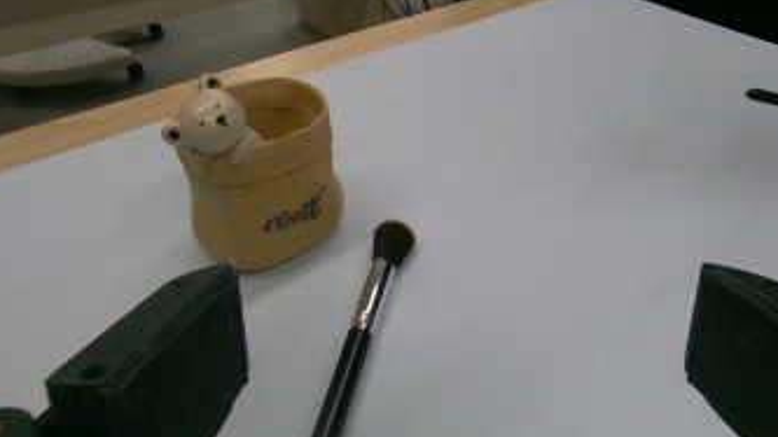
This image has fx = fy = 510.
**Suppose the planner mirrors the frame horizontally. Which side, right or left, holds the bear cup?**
Right

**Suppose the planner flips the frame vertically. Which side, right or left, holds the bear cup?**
Left

